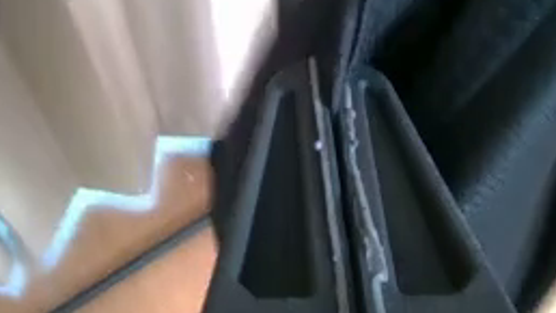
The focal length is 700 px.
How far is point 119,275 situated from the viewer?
3.959 ft

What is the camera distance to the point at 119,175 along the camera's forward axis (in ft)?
3.868

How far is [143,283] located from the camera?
120.1 centimetres

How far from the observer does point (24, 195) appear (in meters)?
1.076

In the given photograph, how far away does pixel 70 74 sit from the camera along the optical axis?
3.031ft

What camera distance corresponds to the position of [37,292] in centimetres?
118.6
